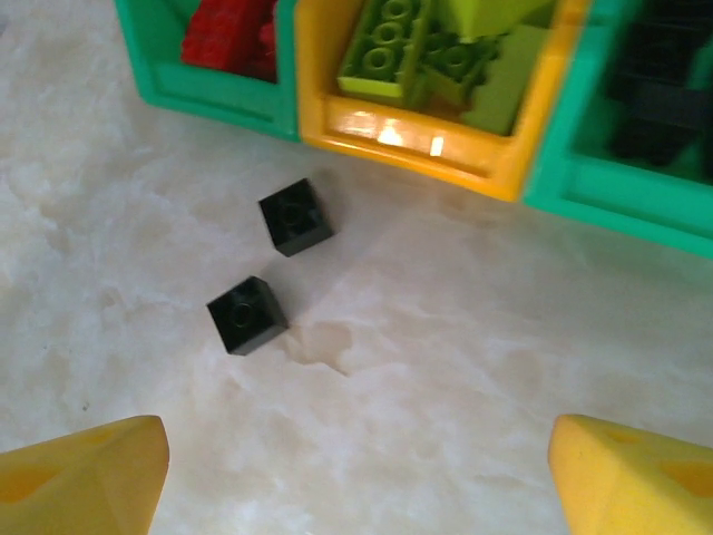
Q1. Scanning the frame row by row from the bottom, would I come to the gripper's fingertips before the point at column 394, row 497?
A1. No.

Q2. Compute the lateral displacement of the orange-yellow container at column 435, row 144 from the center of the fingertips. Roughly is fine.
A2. 4 centimetres to the right.

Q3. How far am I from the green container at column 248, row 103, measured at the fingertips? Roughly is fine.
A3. About 21 centimetres.

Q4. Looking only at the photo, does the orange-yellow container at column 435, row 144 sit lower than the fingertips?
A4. No.

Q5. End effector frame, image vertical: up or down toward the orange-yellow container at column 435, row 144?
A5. Up.

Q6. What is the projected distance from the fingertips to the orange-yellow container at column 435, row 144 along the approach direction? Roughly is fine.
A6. About 15 centimetres.

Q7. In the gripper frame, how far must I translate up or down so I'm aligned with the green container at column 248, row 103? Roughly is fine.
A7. 5 centimetres up.

